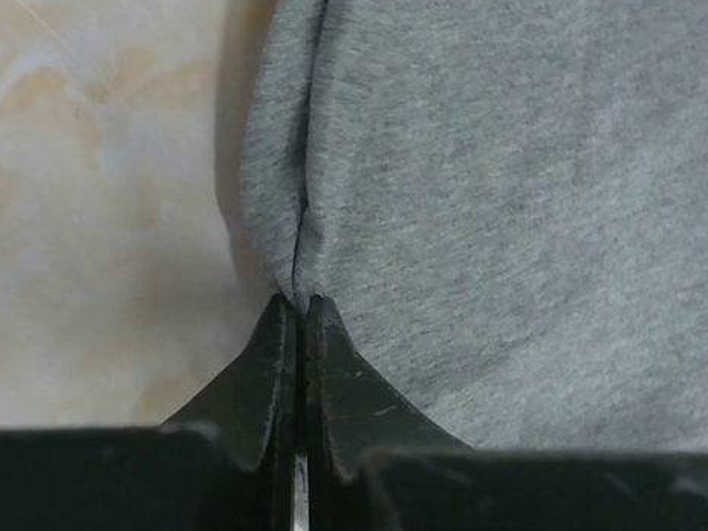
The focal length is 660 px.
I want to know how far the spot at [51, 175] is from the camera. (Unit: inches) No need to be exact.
~5 in
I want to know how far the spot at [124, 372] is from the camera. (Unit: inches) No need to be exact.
~6 in
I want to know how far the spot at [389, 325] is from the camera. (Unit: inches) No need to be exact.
~6 in
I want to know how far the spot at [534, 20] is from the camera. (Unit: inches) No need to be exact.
~6 in
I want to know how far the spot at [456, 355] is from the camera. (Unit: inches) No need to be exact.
~7 in
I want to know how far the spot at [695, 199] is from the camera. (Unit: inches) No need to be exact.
~8 in
